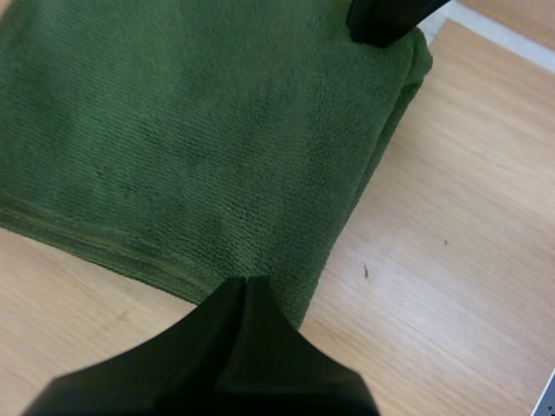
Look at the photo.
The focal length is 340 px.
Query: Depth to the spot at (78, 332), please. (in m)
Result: 0.181
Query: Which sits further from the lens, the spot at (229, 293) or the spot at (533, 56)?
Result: spot at (533, 56)
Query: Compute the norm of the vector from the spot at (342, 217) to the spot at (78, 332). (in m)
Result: 0.154
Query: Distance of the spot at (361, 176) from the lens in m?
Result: 0.154
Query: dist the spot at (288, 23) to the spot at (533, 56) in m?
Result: 0.149
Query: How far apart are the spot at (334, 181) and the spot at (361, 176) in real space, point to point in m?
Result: 0.014
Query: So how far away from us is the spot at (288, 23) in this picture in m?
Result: 0.172
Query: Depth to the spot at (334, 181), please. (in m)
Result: 0.149
